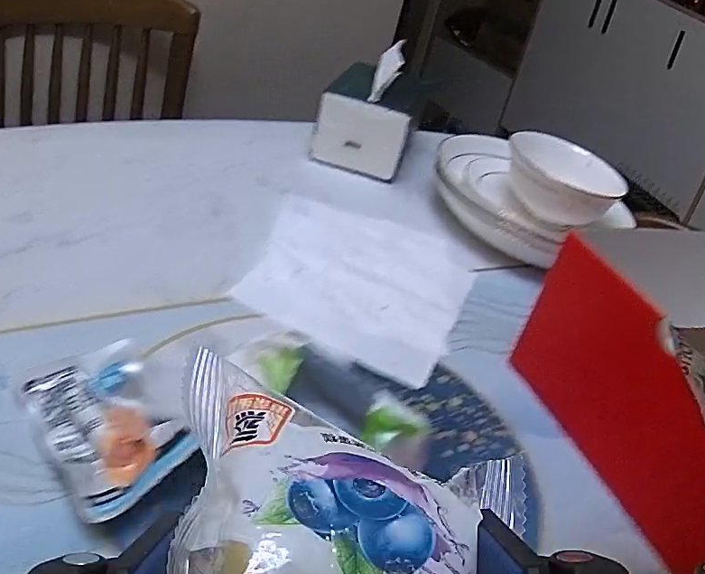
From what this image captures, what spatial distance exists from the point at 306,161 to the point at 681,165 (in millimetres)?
1880

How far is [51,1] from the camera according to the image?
1.027 meters

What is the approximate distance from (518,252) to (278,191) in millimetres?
214

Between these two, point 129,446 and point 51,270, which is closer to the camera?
point 129,446

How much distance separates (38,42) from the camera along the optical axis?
1.088m

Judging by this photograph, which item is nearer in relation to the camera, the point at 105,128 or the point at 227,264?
the point at 227,264

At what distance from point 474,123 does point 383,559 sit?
3075mm

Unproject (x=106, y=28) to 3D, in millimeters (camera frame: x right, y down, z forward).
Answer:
(-443, -486, 1127)

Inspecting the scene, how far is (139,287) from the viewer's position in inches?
17.07

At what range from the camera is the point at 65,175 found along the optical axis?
532mm

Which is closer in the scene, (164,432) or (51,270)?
(164,432)

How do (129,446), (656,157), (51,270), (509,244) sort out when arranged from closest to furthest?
(129,446)
(51,270)
(509,244)
(656,157)

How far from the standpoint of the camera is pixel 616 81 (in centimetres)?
229.5

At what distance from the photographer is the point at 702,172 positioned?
2.034m

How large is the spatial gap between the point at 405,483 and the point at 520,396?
1.044 feet

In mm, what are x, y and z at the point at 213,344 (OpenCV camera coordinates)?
(-84, 34, 404)

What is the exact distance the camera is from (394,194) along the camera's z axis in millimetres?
637

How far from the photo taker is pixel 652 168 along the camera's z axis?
2208 millimetres

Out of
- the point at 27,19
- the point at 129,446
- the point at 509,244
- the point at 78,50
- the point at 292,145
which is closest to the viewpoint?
the point at 129,446

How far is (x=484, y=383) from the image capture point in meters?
0.435

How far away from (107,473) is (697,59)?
7.541ft

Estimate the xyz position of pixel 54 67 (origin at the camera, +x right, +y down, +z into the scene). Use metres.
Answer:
(-0.545, -0.421, 1.130)

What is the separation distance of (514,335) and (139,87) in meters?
0.949
